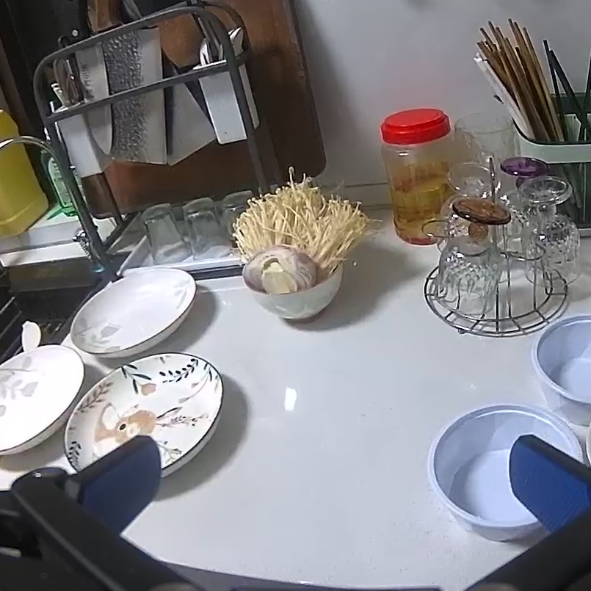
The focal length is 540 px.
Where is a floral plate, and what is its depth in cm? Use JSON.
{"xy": [166, 398], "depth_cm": 56.9}
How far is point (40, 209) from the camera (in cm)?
104.4
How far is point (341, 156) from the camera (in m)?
0.79
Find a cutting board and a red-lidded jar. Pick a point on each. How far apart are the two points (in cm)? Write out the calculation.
Cutting board: at (288, 125), depth ≈ 71.6 cm
Red-lidded jar: at (419, 142), depth ≈ 67.0 cm
Offset in the image plane ≈ 17.6 cm
Depth offset = 71.6 - 67.0 = 4.6 cm
Total distance = √(offset in the image plane² + depth offset²) = √(17.6² + 4.6²) = 18.2 cm
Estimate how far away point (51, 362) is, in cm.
63.8
